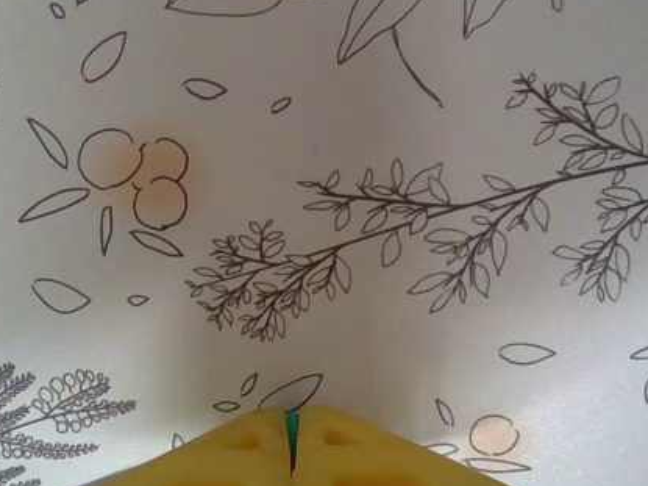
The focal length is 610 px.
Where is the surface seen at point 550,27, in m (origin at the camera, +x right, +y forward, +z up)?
(0.031, 0.083, 0.029)

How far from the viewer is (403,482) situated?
0.241 feet

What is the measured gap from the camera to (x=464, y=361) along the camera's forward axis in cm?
9.5

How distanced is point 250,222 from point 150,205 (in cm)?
1.5

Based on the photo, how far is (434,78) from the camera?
0.084 m

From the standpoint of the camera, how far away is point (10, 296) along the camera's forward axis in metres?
0.091

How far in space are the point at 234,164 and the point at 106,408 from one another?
0.044 meters

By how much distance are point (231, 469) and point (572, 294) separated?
5.5cm

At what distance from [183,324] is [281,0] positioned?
4.9cm

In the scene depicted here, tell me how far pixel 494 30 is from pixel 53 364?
0.082 m

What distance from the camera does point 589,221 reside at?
0.090m

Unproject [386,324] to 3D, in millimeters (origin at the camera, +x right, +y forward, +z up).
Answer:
(9, 93, -12)

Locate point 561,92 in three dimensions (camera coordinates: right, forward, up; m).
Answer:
(0.033, 0.085, 0.021)

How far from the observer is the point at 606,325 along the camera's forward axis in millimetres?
94

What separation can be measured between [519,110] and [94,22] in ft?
0.199

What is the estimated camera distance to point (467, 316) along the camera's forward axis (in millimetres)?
93

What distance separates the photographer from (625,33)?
3.28 inches

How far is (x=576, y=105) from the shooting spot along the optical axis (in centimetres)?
8.6
